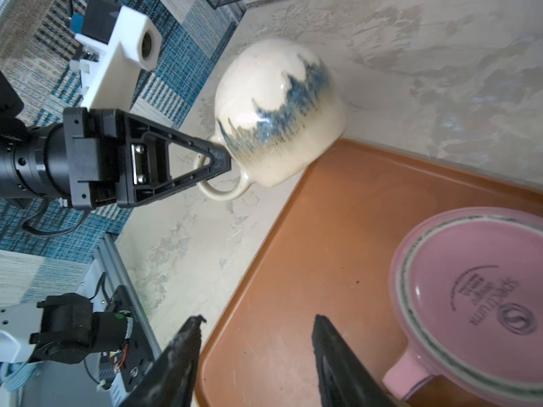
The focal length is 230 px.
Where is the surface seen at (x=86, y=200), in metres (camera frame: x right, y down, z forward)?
(-0.124, -0.002, 0.145)

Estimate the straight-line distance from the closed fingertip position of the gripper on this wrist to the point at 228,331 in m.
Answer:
0.258

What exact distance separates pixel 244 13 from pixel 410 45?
1.682 feet

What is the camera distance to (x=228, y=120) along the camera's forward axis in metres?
0.163

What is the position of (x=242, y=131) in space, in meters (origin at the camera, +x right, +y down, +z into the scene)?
(-0.021, -0.047, 0.160)

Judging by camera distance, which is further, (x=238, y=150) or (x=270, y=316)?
(x=270, y=316)

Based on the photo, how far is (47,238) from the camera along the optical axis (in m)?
0.550

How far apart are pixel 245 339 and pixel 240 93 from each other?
0.279m

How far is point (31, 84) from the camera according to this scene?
0.440 metres

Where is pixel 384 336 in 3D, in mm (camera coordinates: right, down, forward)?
(106, 119, 227)

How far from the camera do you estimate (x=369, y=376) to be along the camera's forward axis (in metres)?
0.067

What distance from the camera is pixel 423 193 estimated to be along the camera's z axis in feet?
0.815

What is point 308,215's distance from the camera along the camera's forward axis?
0.311m

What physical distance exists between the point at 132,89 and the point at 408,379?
0.957 ft

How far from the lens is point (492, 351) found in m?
0.111

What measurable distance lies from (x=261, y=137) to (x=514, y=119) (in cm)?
25.3

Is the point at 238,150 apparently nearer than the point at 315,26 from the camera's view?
Yes

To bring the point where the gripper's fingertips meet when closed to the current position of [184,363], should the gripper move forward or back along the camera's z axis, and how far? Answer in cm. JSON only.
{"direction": "back", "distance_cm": 2.2}

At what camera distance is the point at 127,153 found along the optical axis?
0.163m

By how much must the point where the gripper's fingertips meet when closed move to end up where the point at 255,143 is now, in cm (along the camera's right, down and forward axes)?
(-0.5, -8.9, 6.6)

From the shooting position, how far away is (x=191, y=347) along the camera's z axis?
3.15 inches

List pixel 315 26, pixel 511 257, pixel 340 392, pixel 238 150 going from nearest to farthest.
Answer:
1. pixel 340 392
2. pixel 511 257
3. pixel 238 150
4. pixel 315 26

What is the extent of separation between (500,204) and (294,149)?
197 mm

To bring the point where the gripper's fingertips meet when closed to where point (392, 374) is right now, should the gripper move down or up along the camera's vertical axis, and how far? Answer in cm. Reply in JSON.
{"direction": "down", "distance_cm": 6.0}

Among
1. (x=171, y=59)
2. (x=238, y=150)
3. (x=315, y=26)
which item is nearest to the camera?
(x=238, y=150)

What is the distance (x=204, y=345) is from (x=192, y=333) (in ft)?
0.932

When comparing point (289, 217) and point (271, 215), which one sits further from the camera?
point (271, 215)
